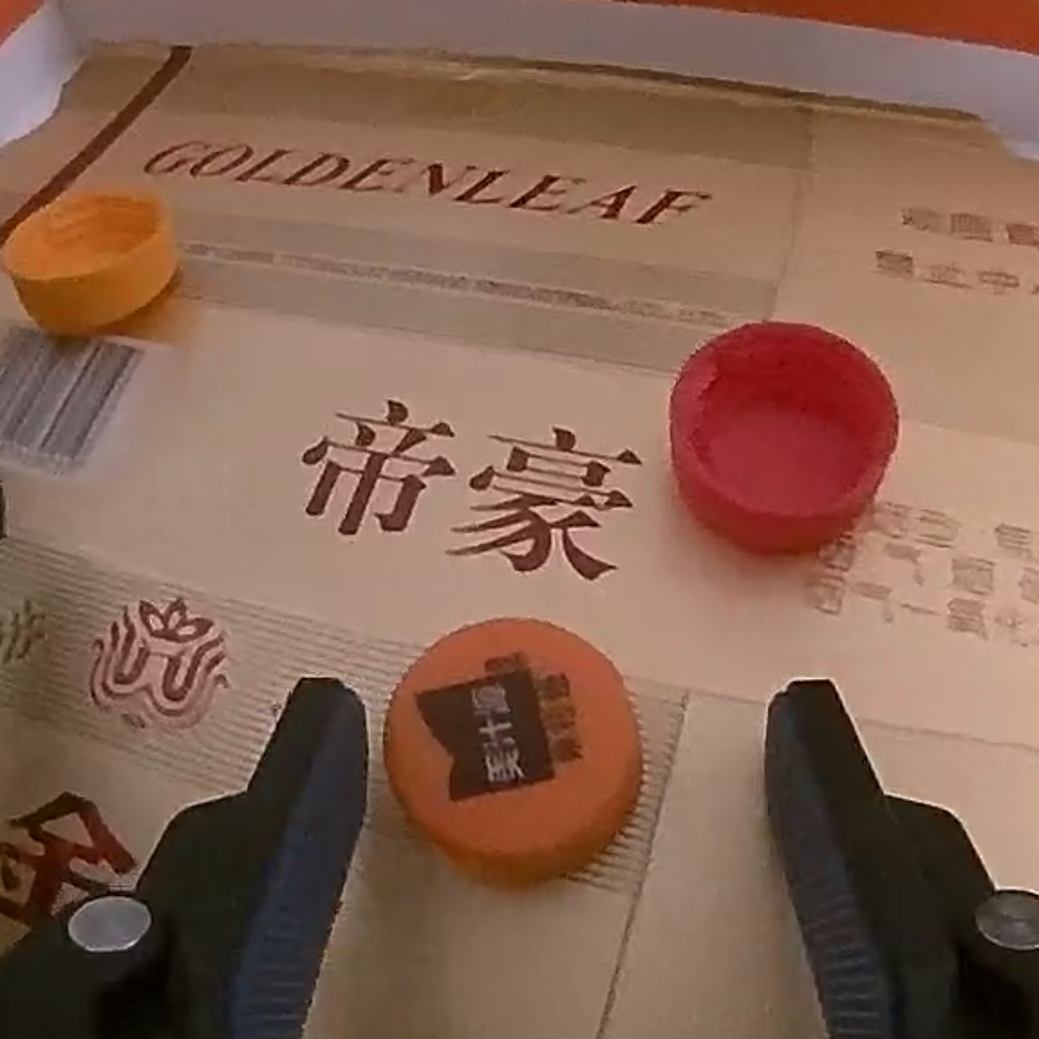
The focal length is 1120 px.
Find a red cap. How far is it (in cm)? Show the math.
Position in the image: (779, 409)
Opposite edges: (671, 437), (897, 437)
Apparent size = 897 - 671 = 226 px
True size ≈ 3.0 cm
Distance from the camera = focal length × true size / apparent size = 1120 × 3.0 / 226 = 14.9 cm
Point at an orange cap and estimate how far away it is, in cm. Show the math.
Position in the image: (508, 734)
Opposite edges: (470, 626), (554, 878)
Apparent size = √((554 - 470)² + (878 - 626)²) = 266 px
True size ≈ 3.1 cm
Distance from the camera = focal length × true size / apparent size = 1120 × 3.1 / 266 = 13.1 cm
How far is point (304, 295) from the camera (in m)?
0.18
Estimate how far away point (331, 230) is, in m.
0.20
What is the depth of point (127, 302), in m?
0.18
